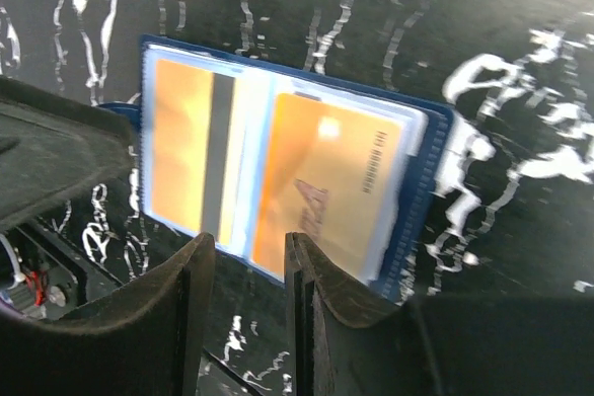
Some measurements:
**How far do I need to slide sideways to line up with the card holder at x=262, y=150, in cm?**
Right: 0.5 centimeters.

**Is the gripper going to be short of the card holder at x=262, y=150 even after moving 3 centimeters in the direction it points?**
Yep.

